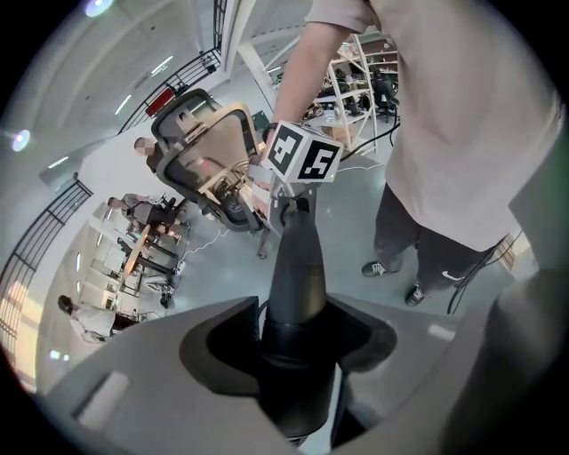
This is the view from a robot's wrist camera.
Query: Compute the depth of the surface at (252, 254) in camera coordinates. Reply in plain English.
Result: The depth of the surface at (252, 254) is 135.6 cm.
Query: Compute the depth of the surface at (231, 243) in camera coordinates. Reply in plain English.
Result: The depth of the surface at (231, 243) is 160.7 cm.
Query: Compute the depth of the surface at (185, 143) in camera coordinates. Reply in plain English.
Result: The depth of the surface at (185, 143) is 40.0 cm.
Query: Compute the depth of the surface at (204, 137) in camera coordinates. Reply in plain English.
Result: The depth of the surface at (204, 137) is 45.2 cm.
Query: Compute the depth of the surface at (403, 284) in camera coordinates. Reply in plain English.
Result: The depth of the surface at (403, 284) is 68.4 cm.
